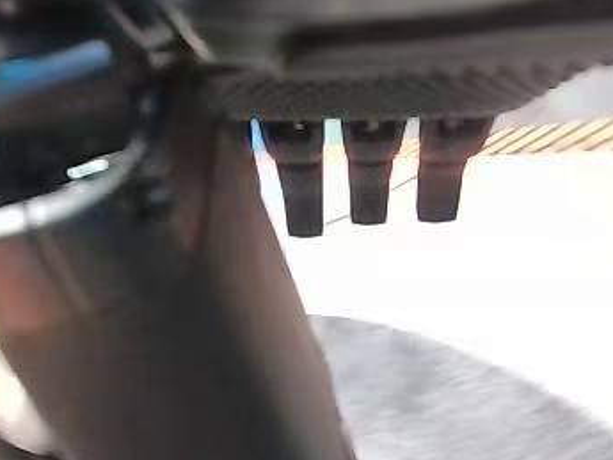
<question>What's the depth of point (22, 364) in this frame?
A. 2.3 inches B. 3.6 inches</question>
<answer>B</answer>
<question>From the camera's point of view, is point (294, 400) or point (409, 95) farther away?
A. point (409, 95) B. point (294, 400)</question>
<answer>B</answer>
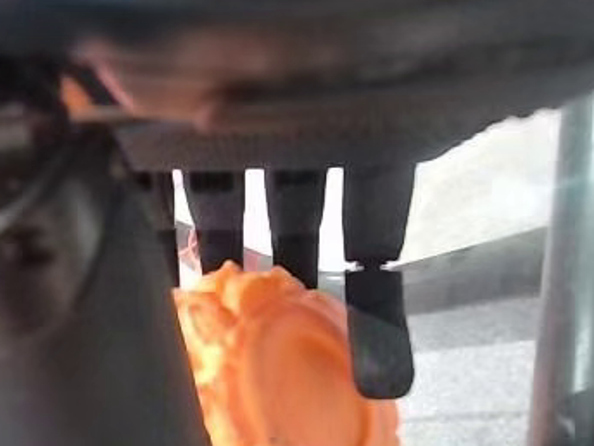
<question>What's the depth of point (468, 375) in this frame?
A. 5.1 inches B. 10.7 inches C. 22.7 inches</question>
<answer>C</answer>
